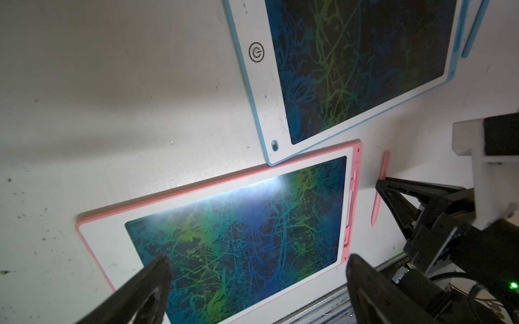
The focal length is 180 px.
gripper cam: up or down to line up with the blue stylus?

up

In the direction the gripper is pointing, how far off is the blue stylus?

22.6 cm

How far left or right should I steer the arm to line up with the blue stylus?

right by 28.8 cm

